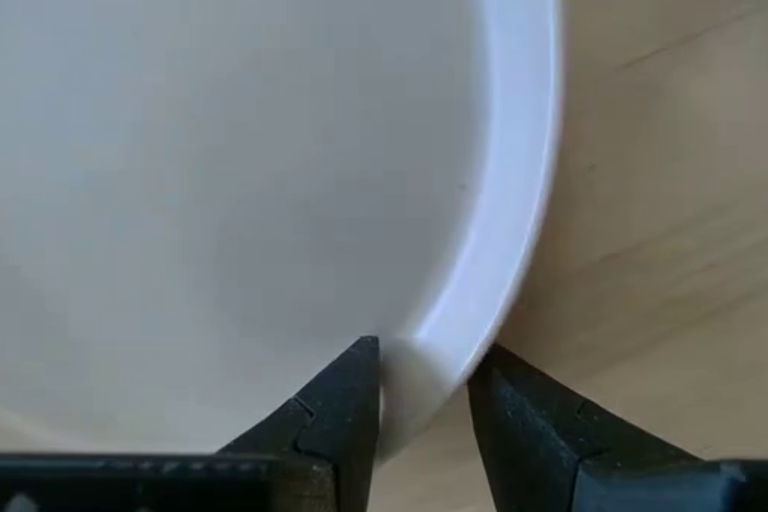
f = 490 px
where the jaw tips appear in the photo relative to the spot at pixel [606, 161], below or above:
below
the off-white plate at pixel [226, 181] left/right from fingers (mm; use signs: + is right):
-44
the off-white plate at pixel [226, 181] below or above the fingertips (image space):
above
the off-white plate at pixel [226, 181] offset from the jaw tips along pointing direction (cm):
1
